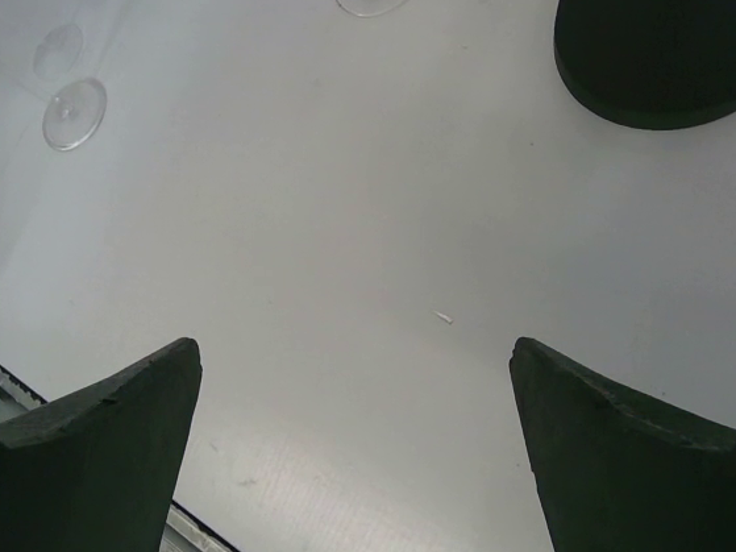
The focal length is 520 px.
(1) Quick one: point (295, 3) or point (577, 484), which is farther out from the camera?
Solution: Point (295, 3).
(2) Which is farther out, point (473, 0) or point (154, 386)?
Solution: Point (473, 0).
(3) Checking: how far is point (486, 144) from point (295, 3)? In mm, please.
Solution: 198 mm.
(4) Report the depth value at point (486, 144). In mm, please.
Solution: 316 mm.
